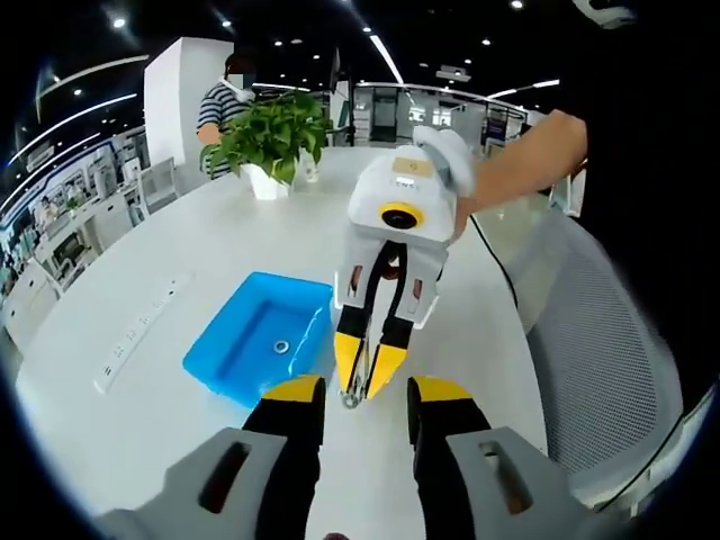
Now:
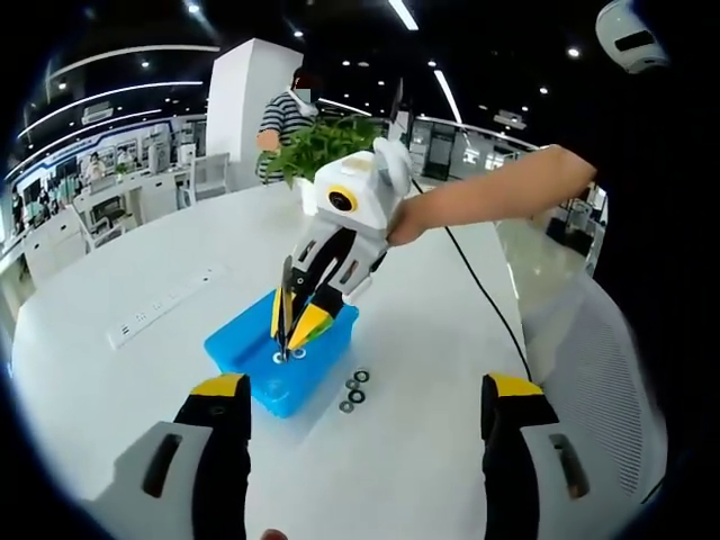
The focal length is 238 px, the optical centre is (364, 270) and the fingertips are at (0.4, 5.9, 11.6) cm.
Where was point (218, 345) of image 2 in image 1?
[198, 361]
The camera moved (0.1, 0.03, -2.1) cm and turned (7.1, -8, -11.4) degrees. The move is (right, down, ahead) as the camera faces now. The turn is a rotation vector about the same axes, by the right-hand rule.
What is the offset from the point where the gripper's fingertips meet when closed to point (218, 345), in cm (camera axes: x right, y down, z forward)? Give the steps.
Match in image 1: (198, 361)
Lens distortion: too large to triangulate
Depth ~ 23.1 cm
Right of the camera ~ -17.1 cm
Down from the camera ~ 8.8 cm
From the fingertips = (right, down, depth) - fingertips = (-17.1, 8.8, 23.1) - (0.4, 5.9, 11.6) = (-17.5, 2.9, 11.5) cm
If I closed now, would that point be between the fingertips? no
